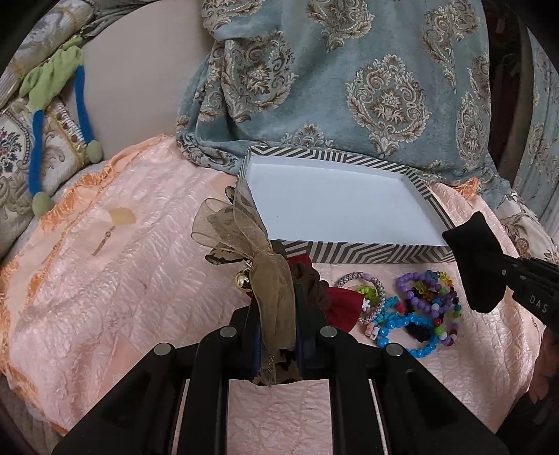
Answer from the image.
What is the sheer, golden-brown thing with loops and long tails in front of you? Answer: A ribbon bow
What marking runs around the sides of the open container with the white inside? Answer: It has dark and light stripes around its sides.
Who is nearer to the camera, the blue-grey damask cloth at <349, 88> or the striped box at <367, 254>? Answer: The striped box.
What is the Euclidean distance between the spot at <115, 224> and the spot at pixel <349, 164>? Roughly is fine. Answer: Around 42 cm.
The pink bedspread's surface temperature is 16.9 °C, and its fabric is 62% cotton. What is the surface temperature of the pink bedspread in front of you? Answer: The pink bedspread's surface temperature is 16.9 °C.
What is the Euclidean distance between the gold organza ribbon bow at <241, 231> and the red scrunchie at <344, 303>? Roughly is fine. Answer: Around 11 cm.
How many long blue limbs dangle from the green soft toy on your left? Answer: Two
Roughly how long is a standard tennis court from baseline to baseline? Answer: About 23.8 metres
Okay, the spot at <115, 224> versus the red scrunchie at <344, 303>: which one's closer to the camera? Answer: The red scrunchie.
